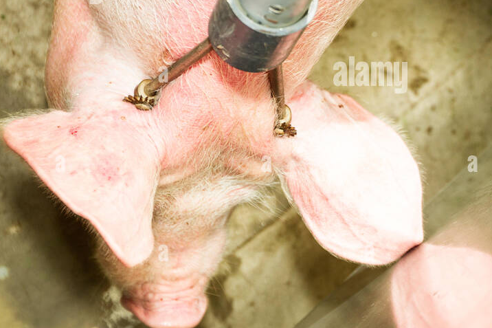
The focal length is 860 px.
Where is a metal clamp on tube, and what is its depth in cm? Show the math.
Location: (251, 33)
Endpoints: (212, 11), (289, 51)
Apparent size = √((289 − 212)² + (51 − 11)²) = 87 px
Real size ≈ 5.5 cm
Distance = focal length × real size / apparent size = 860 × 5.5 / 87 = 54.4 cm
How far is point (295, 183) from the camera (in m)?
0.78
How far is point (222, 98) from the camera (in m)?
0.69
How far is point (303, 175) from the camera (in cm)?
77.7
